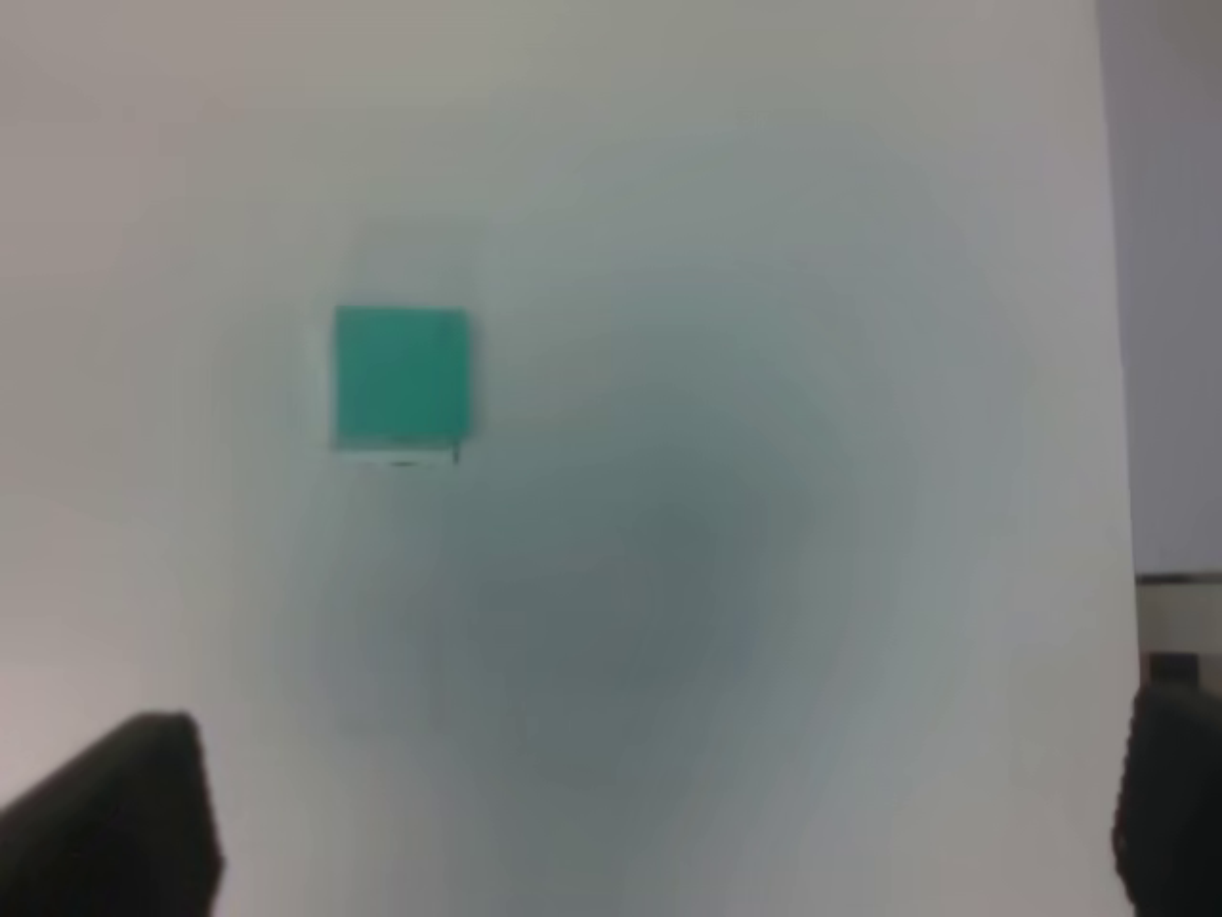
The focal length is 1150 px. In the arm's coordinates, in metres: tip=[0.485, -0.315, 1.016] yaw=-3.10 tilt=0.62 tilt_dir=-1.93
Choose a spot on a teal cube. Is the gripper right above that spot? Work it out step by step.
Teal cube: at (400, 379)
Where the gripper would land: (398, 697)
Error right in the image: about -0.005 m
Error up in the image: about 0.097 m
Image right, in the arm's axes = (cos(yaw), sin(yaw)) = (cos(-3.10), sin(-3.10)) = (-0.999, -0.042)
Image up, in the arm's axes = (-sin(yaw), cos(yaw)) = (0.042, -0.999)
Move = error right * image right + error up * image up = -0.005 * (-0.999, -0.042) + 0.097 * (0.042, -0.999) = (0.009, -0.097) m
Target = tip + move = (0.485, -0.315) + (0.009, -0.097) = (0.494, -0.412) m
Distance to move = sqrt(0.009^2 + (-0.097)^2) = 0.097 m
Lined up (within 0.02 m)? 0.097 >= 0.02, so no
